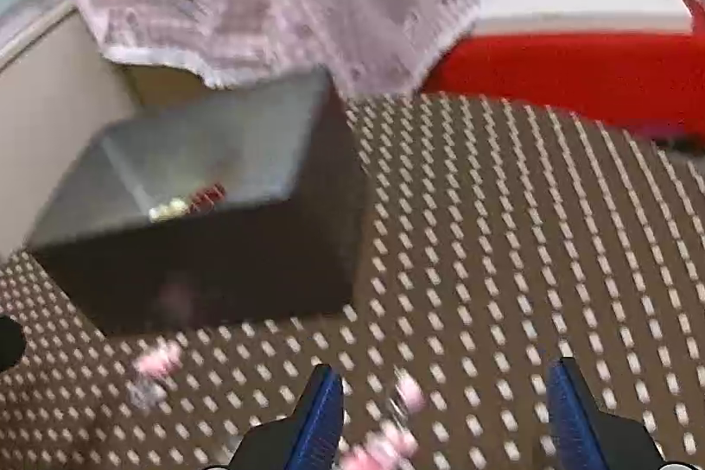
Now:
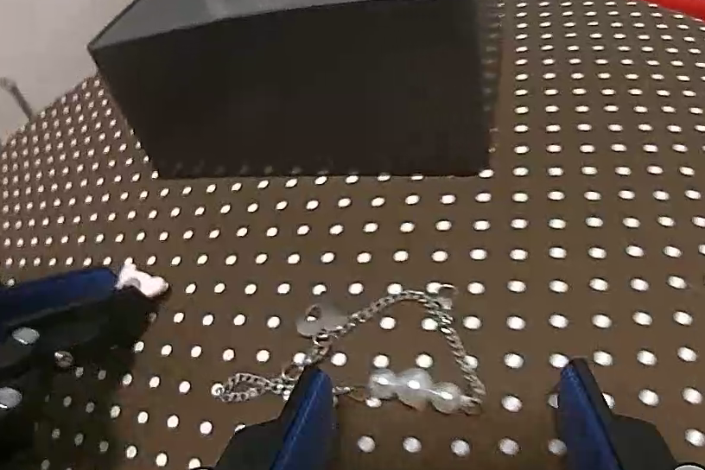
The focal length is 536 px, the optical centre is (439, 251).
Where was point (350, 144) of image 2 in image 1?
[237, 304]
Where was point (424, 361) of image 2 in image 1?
out of view
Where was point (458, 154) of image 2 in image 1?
[320, 301]
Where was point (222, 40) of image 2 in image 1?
[122, 240]
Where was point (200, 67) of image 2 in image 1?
[111, 259]
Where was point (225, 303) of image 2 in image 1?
[163, 441]
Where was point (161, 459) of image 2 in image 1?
out of view
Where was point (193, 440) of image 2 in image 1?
out of view
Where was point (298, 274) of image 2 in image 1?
[212, 413]
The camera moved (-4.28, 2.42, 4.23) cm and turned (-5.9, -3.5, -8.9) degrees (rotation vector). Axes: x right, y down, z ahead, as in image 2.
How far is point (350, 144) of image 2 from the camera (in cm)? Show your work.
Same point in image 1: (237, 304)
Lens distortion: too large to triangulate
Estimated depth ~ 18.0 cm
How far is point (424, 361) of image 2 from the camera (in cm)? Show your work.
Same point in image 1: out of view, so can't triangulate
Estimated depth ~ 14.3 cm
